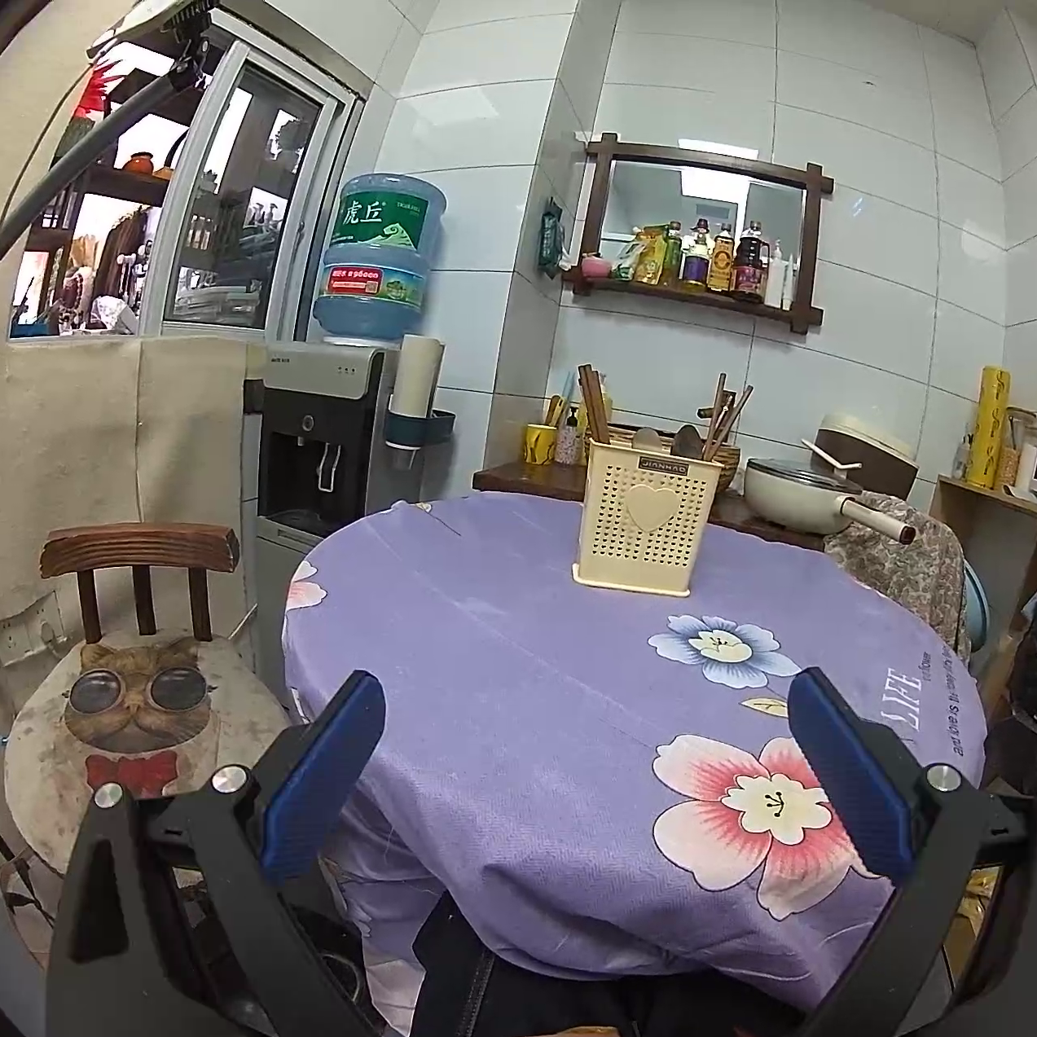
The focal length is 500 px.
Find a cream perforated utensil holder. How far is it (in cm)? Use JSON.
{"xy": [646, 502], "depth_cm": 52.2}
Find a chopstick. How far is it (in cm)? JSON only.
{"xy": [727, 424], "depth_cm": 58.4}
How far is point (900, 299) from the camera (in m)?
1.211
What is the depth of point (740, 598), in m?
0.569
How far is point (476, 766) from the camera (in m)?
0.246
